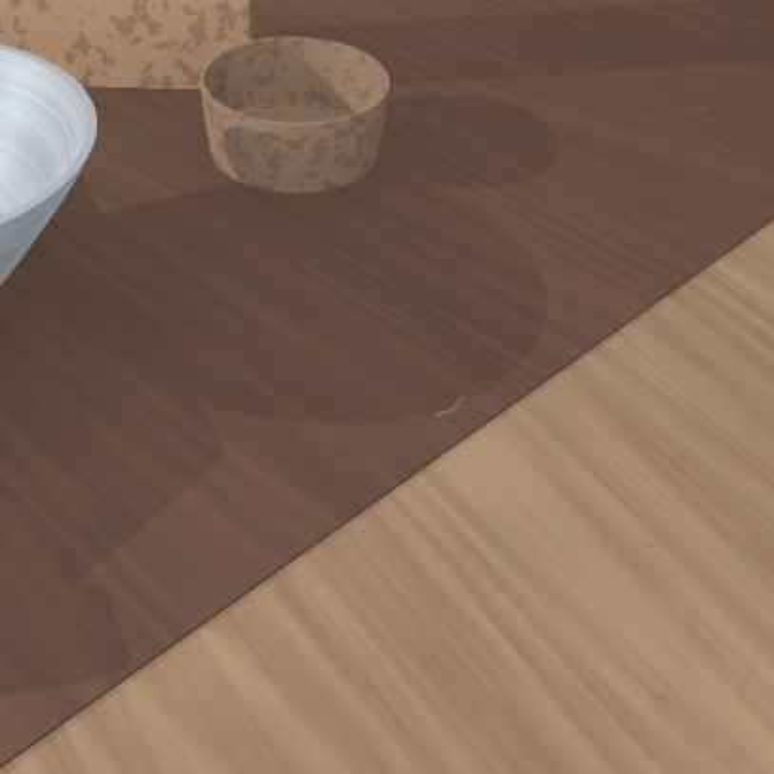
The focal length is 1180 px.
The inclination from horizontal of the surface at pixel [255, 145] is 85 degrees.
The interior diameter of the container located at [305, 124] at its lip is 1.7in.
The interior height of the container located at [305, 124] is 0.6in.
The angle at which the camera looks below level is 40 degrees.
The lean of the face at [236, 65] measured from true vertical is 5 degrees.
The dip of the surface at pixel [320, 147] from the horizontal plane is 85 degrees.
